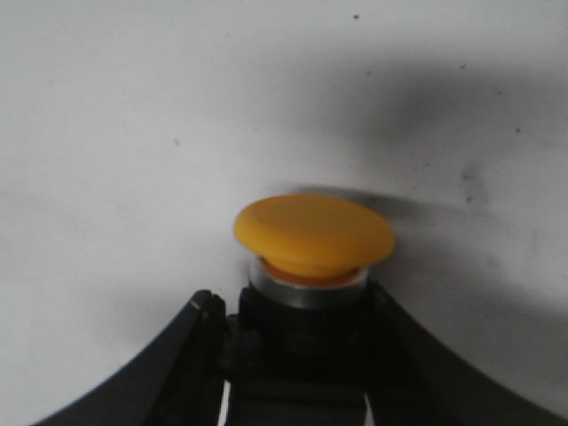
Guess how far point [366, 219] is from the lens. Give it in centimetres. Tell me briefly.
Roughly 11.0cm.
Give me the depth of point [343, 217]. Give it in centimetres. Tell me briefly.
Around 10.9cm.
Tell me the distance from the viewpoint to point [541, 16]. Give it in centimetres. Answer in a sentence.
Its depth is about 11.8cm.
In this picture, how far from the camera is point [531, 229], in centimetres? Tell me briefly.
Roughly 12.8cm from the viewpoint.
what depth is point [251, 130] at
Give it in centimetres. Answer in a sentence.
The camera is 13.7cm from point [251, 130].
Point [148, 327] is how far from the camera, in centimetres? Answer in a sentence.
It's about 15.6cm away.
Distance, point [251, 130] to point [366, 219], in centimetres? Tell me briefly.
Around 4.9cm, point to point.
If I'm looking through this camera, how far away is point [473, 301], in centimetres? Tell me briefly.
Approximately 13.4cm.
